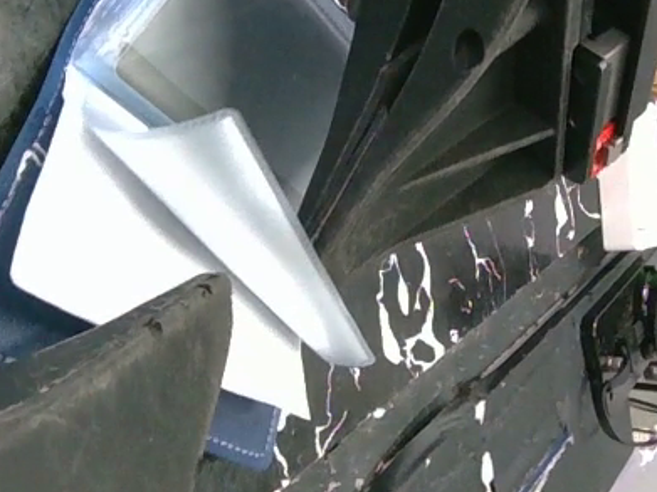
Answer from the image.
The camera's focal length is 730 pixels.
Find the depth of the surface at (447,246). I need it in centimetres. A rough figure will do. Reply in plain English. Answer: Estimated at 33 cm.
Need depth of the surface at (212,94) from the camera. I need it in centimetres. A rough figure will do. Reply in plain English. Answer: Roughly 20 cm.
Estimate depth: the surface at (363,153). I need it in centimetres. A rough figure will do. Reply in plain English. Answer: Close to 18 cm.
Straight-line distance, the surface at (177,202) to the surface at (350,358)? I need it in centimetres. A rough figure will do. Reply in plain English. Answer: 7 cm or so.
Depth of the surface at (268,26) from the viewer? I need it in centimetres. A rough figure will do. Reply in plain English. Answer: Estimated at 21 cm.
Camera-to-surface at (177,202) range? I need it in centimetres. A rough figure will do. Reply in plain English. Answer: Roughly 18 cm from the viewpoint.
